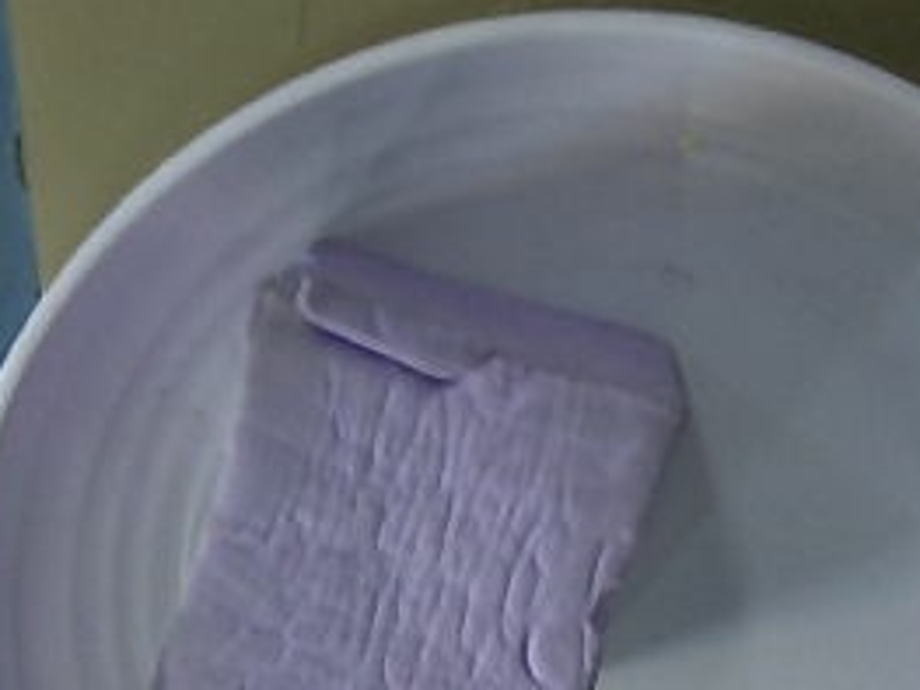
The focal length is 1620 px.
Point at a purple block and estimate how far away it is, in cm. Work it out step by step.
Location: (449, 446)
Endpoints: (222, 481), (607, 596)
Span in pixels = √((607 - 222)² + (596 - 481)²) = 402 px
Physical span ≈ 5.5 cm
Distance from the camera = focal length · physical span / span in pixels = 1620 · 5.5 / 402 = 22.2 cm
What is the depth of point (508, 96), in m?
0.237
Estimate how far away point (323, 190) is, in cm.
24.2
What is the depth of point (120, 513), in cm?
25.8
